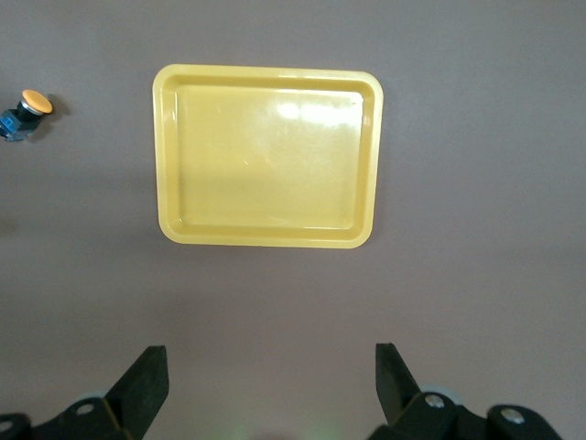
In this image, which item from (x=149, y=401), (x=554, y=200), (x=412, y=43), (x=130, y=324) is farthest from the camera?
(x=130, y=324)

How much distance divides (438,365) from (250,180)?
470 mm

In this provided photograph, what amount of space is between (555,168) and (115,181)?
0.70 metres

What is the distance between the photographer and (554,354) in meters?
0.63

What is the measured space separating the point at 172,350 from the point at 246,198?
1.014 ft

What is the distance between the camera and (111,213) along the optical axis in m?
0.57

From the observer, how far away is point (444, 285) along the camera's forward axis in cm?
60.2

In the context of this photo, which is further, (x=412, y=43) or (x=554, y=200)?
(x=554, y=200)

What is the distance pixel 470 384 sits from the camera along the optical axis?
64.7 cm

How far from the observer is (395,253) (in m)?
0.59

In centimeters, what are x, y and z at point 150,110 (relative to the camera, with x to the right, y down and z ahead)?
(-22.1, -16.9, 53.8)

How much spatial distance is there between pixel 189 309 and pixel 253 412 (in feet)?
0.78

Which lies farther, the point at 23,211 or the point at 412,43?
the point at 23,211

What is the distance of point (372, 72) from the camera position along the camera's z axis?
1.724 ft

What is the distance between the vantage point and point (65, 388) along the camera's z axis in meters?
0.65

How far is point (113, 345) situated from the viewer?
2.062 ft

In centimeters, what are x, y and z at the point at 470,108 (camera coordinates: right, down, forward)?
(26.7, -17.2, 53.7)

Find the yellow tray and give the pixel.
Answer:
[265,156]
